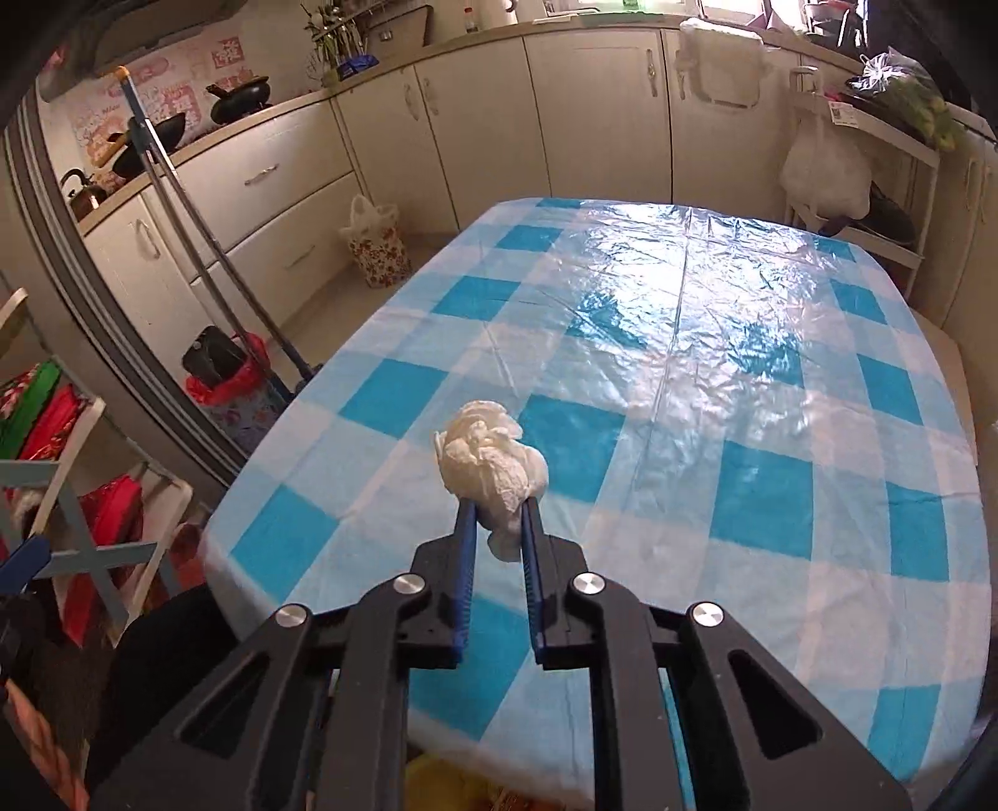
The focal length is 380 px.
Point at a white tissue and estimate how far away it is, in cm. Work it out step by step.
Location: (490, 468)
Opposite edges: (469, 498), (536, 449)
Apparent size = √((536 − 469)² + (498 − 449)²) = 83 px
Actual size ≈ 2.9 cm
Depth = focal length × actual size / apparent size = 380 × 2.9 / 83 = 13.3 cm
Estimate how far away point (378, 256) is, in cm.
118.4
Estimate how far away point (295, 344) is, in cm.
116.5
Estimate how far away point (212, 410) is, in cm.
61.4
